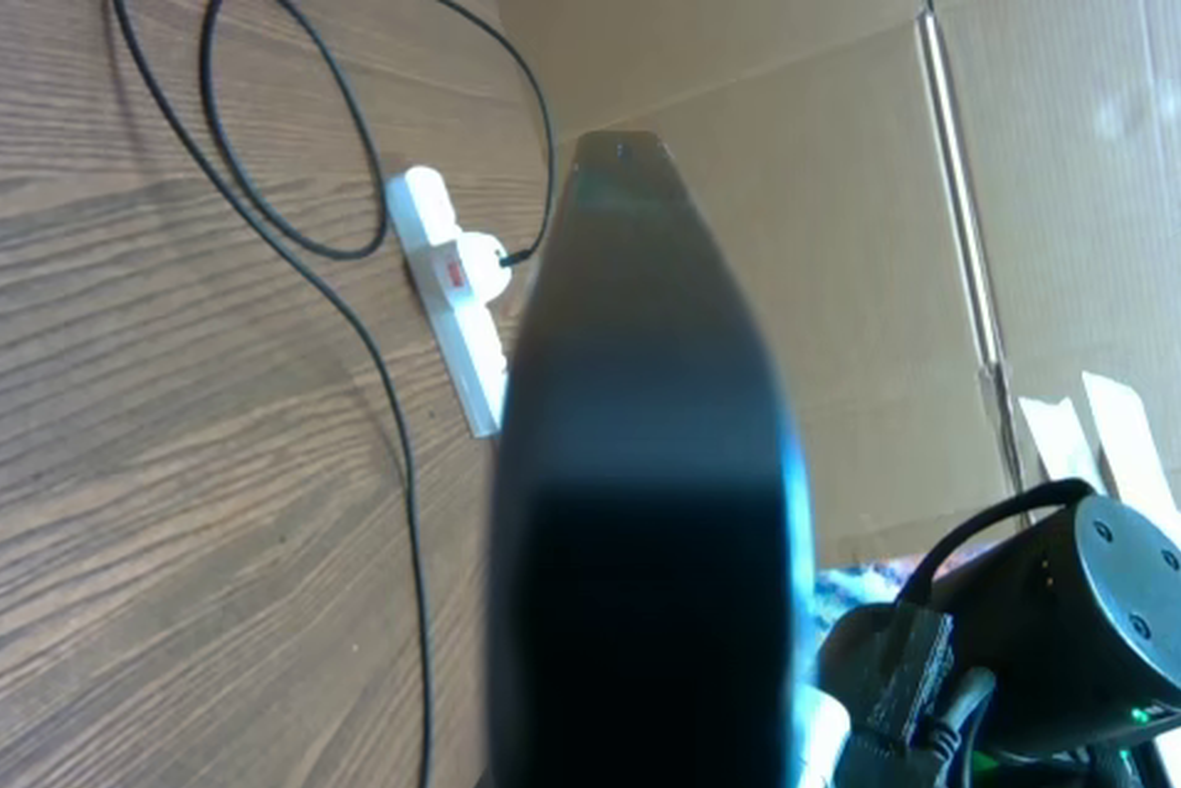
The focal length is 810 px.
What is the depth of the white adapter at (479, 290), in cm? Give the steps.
Physical span ≈ 6.4 cm
Edges: (428, 310), (508, 280)
Span in the image = sqrt((508 - 428)^2 + (310 - 280)^2) = 85 px
Depth = focal length * physical span / span in the image = 810 * 6.4 / 85 = 61.0 cm
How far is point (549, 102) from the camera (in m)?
0.929
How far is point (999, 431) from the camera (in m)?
0.947
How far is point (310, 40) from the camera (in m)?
0.532
